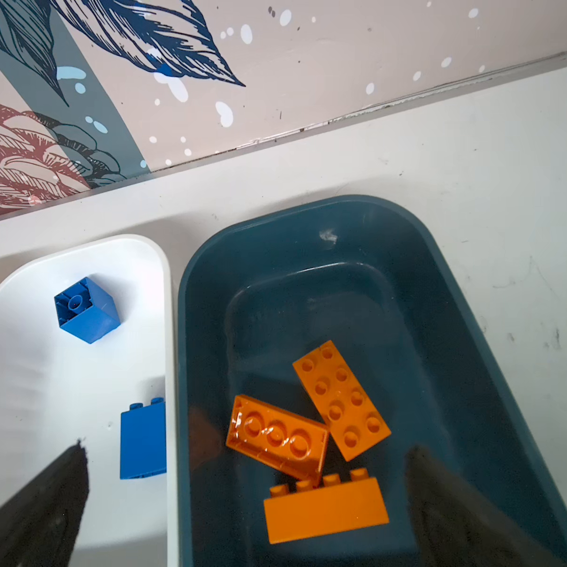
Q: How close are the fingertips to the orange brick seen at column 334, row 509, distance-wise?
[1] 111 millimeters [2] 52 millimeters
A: 1
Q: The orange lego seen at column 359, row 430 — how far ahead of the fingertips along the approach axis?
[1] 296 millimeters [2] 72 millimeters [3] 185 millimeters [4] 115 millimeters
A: 2
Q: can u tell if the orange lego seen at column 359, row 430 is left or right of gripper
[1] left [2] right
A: 2
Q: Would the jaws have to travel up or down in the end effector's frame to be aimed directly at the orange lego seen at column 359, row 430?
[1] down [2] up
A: 1
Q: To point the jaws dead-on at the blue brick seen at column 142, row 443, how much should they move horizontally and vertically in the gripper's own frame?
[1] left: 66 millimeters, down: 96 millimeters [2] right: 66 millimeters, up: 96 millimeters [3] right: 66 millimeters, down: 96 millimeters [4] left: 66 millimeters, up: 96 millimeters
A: 1
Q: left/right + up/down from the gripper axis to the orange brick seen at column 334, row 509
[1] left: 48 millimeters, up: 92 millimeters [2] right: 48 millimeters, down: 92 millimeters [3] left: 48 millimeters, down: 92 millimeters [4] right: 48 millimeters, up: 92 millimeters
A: 2
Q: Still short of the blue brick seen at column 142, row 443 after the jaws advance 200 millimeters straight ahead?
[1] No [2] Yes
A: 1
